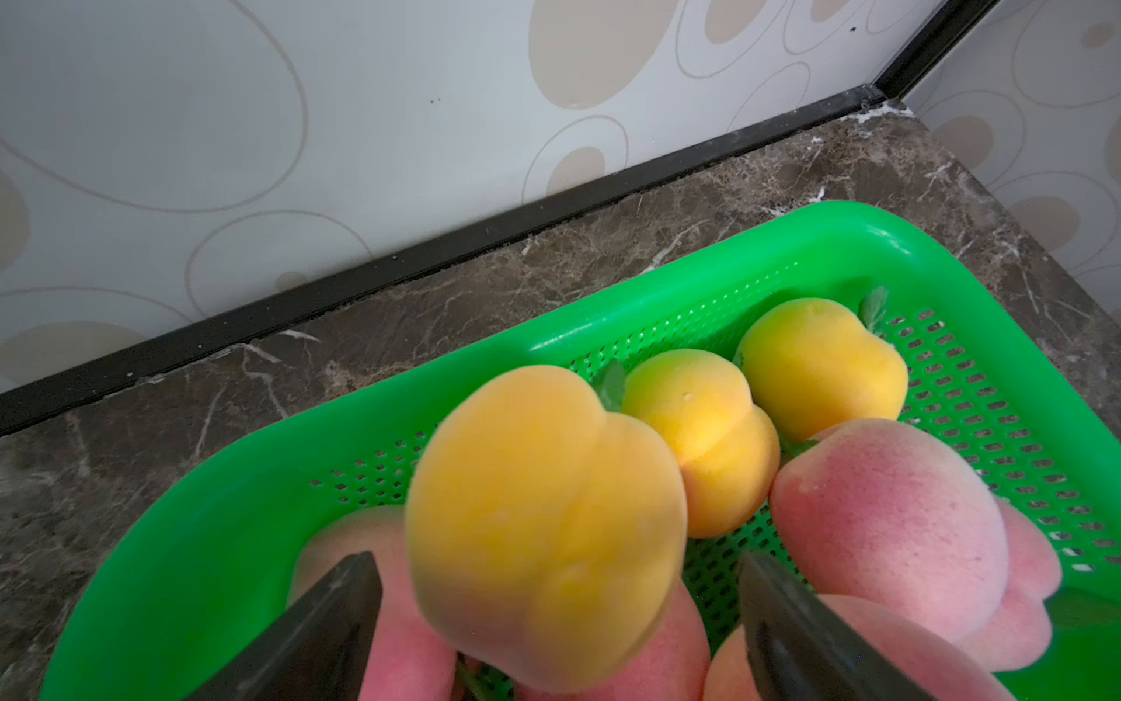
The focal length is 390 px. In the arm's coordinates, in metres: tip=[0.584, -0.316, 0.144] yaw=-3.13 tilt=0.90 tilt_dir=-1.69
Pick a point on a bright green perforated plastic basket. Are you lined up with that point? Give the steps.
Bright green perforated plastic basket: at (188, 590)
Going straight down, the gripper lands at: (556, 571)
Offset right in the picture ~ -0.104 m
Offset up in the picture ~ -0.007 m
Picture right, in the arm's axes = (cos(yaw), sin(yaw)) = (cos(-3.13), sin(-3.13)) = (-1.000, -0.012)
Picture up, in the arm's axes = (-sin(yaw), cos(yaw)) = (0.012, -1.000)
Move = offset right * picture right + offset up * picture up = -0.104 * (-1.000, -0.012) + (-0.007) * (0.012, -1.000) = (0.104, 0.008) m
New position = tip + move = (0.584, -0.316) + (0.104, 0.008) = (0.688, -0.308) m
Distance to move = sqrt(0.104**2 + 0.008**2) = 0.104 m
Lined up (within 0.02 m)? 0.104 >= 0.02, so no
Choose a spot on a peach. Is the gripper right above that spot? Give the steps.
Peach: at (885, 514)
Going straight down, the gripper lands at: (556, 571)
Offset right in the picture ~ 0.117 m
Offset up in the picture ~ 0.014 m
Picture right, in the arm's axes = (cos(yaw), sin(yaw)) = (cos(-3.13), sin(-3.13)) = (-1.000, -0.012)
Picture up, in the arm's axes = (-sin(yaw), cos(yaw)) = (0.012, -1.000)
Move = offset right * picture right + offset up * picture up = 0.117 * (-1.000, -0.012) + 0.014 * (0.012, -1.000) = (-0.117, -0.015) m
New position = tip + move = (0.584, -0.316) + (-0.117, -0.015) = (0.467, -0.331) m
Distance to move = sqrt((-0.117)**2 + (-0.015)**2) = 0.118 m
Lined up (within 0.02 m)? 0.118 >= 0.02, so no
